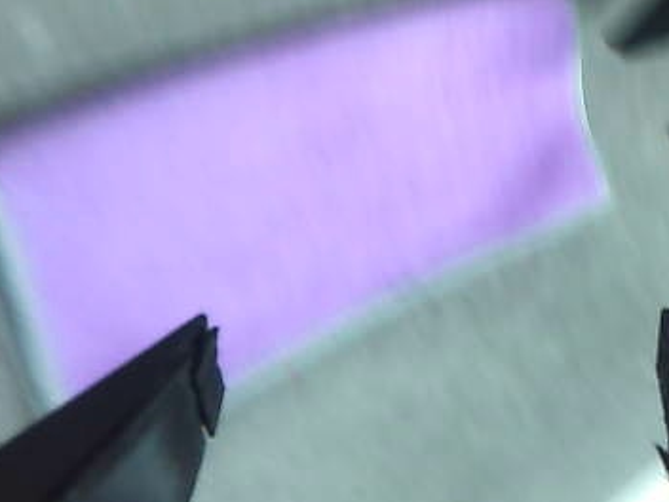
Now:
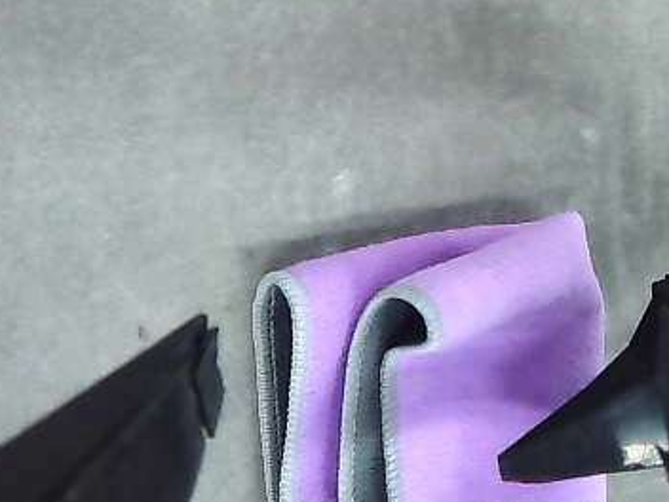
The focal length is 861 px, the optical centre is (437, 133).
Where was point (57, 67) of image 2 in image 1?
out of view
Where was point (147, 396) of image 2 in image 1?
on the gripper
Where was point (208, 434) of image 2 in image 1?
on the gripper
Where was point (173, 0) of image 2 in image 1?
out of view
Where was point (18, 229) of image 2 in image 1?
out of view
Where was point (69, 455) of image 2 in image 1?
on the gripper
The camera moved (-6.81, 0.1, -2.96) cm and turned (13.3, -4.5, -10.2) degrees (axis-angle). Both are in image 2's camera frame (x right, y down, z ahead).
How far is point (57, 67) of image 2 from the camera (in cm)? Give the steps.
In image 1: out of view, so can't triangulate
Estimated depth ≈ 27.7 cm
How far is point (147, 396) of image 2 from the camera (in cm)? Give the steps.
In image 1: it moves with the camera, so can't triangulate
Estimated depth ≈ 9.9 cm
